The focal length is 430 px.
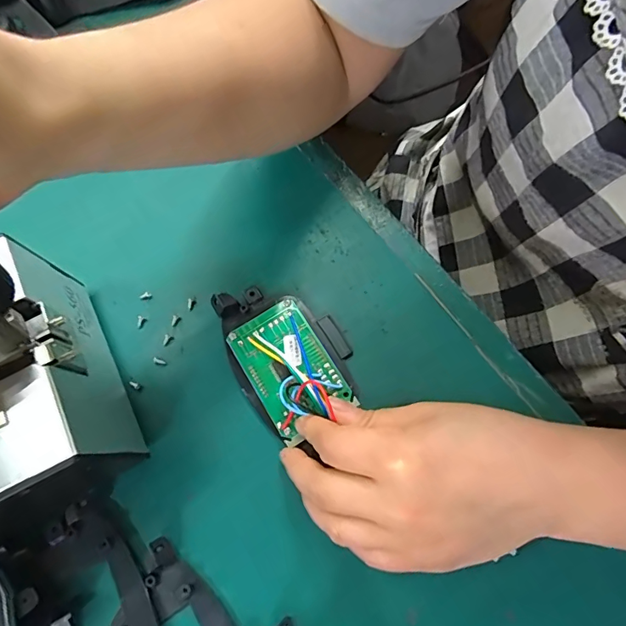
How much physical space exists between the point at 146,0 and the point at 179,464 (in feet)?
1.257

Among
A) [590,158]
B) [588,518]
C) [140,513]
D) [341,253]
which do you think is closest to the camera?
[588,518]

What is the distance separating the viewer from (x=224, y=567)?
0.239 m

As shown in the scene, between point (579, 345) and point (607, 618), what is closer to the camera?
point (607, 618)

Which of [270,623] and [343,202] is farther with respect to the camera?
[343,202]

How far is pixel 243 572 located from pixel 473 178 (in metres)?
0.328

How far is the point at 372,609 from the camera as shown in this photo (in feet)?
0.785

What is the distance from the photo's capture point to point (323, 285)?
0.287 metres

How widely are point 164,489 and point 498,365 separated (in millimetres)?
217

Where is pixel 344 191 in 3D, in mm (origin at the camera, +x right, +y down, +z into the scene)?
(22, -86, 309)

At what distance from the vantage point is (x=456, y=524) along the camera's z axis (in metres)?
0.188

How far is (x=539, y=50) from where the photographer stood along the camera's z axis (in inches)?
8.77

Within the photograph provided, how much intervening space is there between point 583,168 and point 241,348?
0.709ft

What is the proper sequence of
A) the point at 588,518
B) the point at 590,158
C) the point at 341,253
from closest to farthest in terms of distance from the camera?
the point at 588,518, the point at 590,158, the point at 341,253

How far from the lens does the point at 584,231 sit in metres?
0.255

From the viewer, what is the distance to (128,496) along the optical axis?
0.256 meters

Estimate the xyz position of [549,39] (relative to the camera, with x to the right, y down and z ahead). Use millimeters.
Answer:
(117, -135, 214)

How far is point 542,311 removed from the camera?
13.61 inches

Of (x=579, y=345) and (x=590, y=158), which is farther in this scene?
(x=579, y=345)

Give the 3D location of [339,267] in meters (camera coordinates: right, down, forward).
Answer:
(0.018, -0.031, 0.291)

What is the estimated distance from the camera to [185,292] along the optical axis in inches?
11.43

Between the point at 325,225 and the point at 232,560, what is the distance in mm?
216

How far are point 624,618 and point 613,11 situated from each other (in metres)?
0.304
